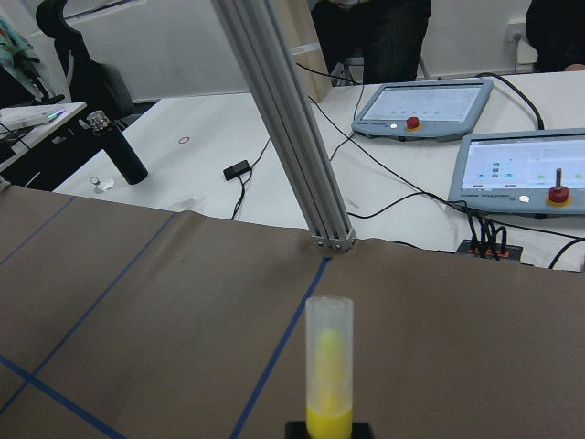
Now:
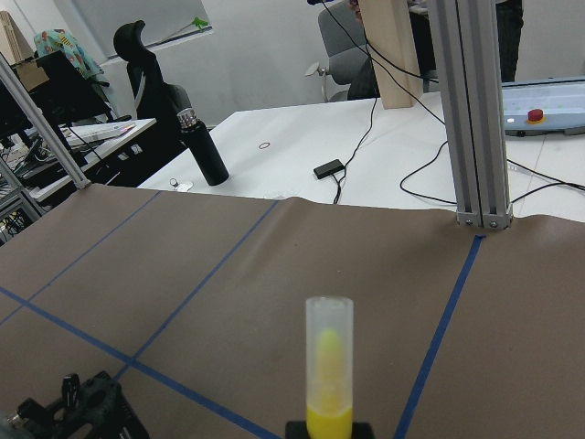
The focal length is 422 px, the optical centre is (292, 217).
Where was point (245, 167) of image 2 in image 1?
[163, 165]
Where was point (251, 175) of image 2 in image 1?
[168, 173]
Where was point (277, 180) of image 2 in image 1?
[191, 180]
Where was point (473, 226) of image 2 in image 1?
[324, 247]
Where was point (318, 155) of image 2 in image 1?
[230, 154]
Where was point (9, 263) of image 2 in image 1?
out of view
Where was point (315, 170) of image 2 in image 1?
[225, 171]
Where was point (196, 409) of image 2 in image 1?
[79, 421]
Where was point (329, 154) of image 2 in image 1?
[240, 153]
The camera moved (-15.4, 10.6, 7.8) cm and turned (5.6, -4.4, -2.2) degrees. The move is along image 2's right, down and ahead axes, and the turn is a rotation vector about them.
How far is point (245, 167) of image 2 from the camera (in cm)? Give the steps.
Match in image 1: (163, 165)
Lens distortion: small
Corrected for the turn = (163, 165) rotated by (-5.6, 4.4, 2.2) degrees = (200, 203)
Shift in x = 200 − 245 = -45 px
Pixels from centre = 200 − 292 = -92 px
Depth = (focal length × move right − pixels from centre × move ahead) / shift = (422 × (-15.4) − (-92) × 7.8) / (-45) = (-6498.8 − (-717.6)) / (-45) = -5781.2 / (-45) = 128.5 cm
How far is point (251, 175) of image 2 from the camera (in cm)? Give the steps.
Match in image 1: (168, 173)
Lens distortion: small
Corrected for the turn = (168, 173) rotated by (-5.6, 4.4, 2.2) degrees = (204, 211)
Shift in x = 204 − 251 = -47 px
Pixels from centre = 204 − 292 = -88 px
Depth = (focal length × move right − pixels from centre × move ahead) / shift = (422 × (-15.4) − (-88) × 7.8) / (-47) = (-6498.8 − (-686.4)) / (-47) = -5812.4 / (-47) = 123.7 cm
